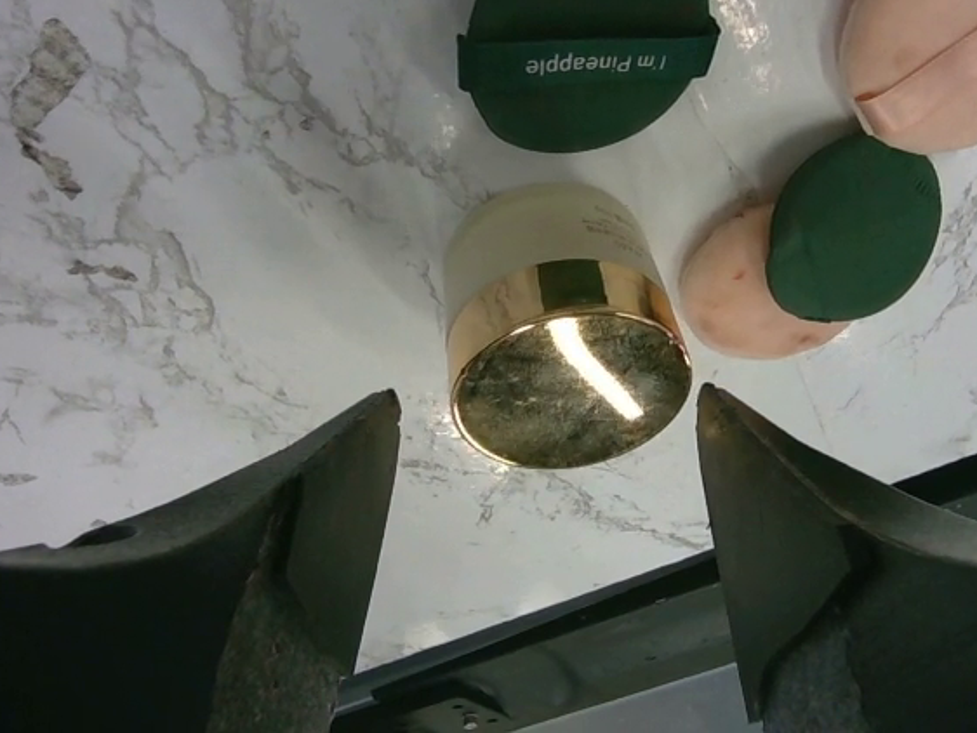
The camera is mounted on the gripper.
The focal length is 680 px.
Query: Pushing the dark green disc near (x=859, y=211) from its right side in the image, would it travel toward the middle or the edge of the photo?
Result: the middle
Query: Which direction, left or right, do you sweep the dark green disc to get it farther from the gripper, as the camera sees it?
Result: right
